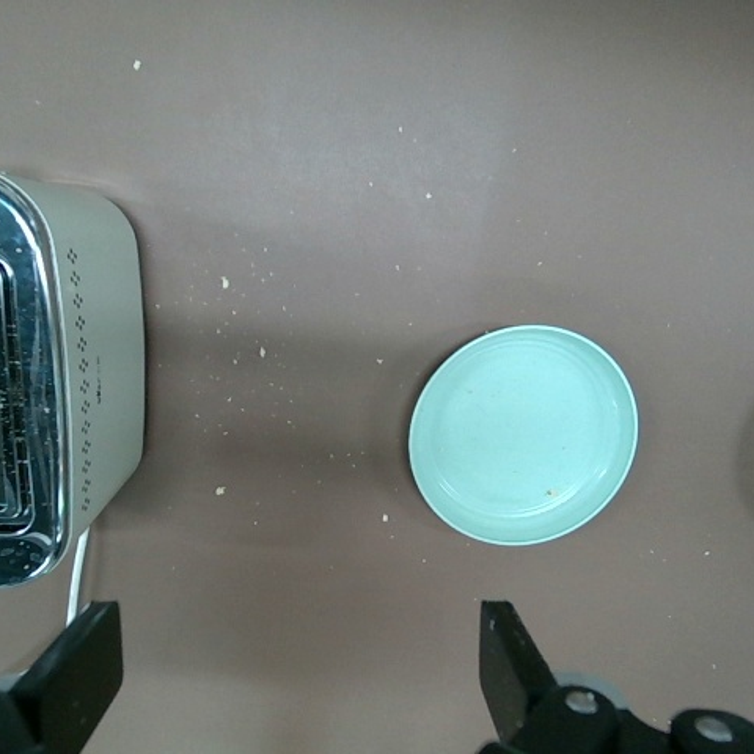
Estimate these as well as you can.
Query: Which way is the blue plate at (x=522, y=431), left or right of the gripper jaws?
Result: Right, as far as I can tell.
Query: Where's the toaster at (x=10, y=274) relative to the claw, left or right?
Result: Left, that's it.
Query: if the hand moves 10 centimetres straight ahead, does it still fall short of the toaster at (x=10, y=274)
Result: yes
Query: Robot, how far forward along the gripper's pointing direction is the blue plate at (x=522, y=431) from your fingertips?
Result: About 37 centimetres, forward only.
